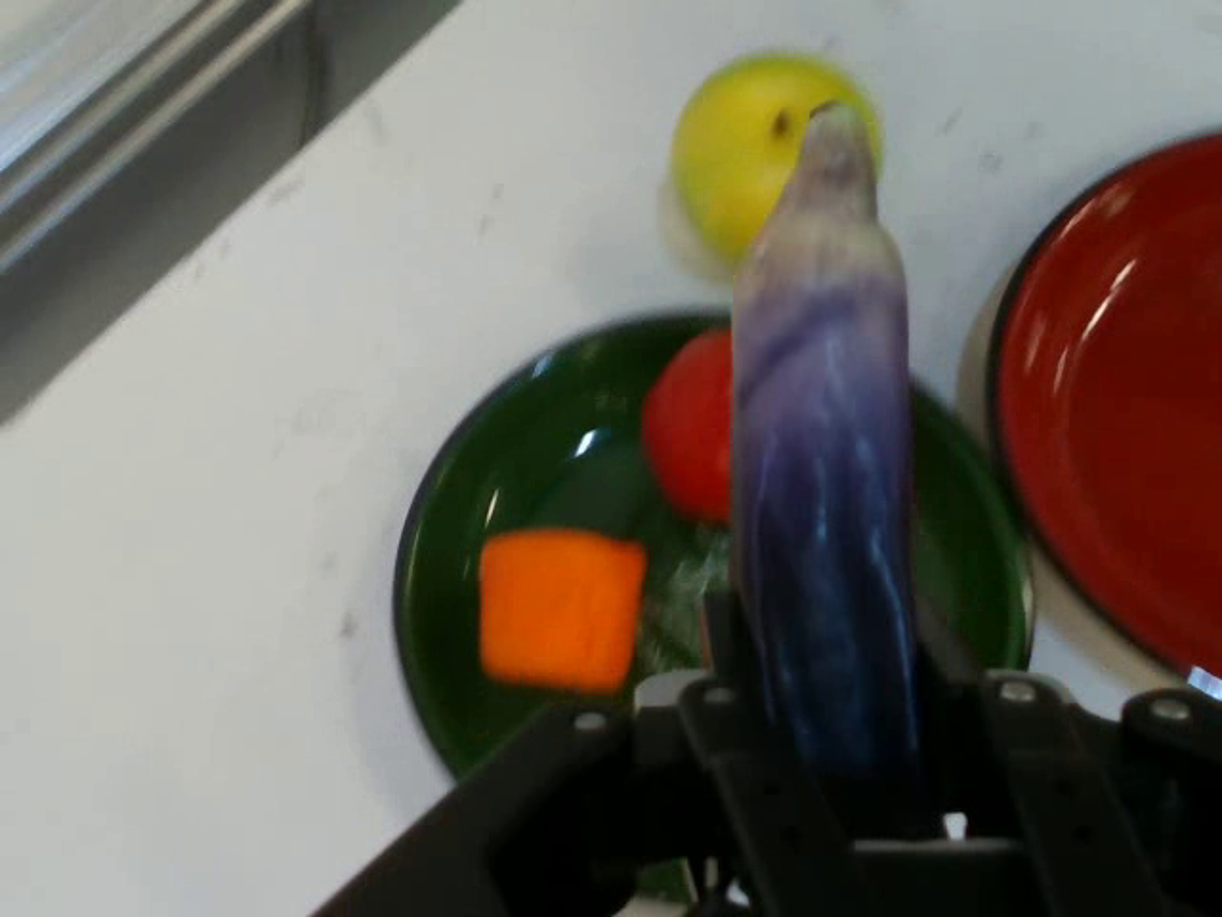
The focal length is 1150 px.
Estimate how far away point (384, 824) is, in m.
0.419
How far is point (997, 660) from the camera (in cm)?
39.1
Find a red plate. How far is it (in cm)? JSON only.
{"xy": [1104, 373], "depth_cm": 44.8}
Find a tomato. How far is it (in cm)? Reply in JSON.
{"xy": [684, 415], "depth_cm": 40.8}
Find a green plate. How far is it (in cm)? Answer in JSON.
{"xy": [545, 453], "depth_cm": 46.1}
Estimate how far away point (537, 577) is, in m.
0.387
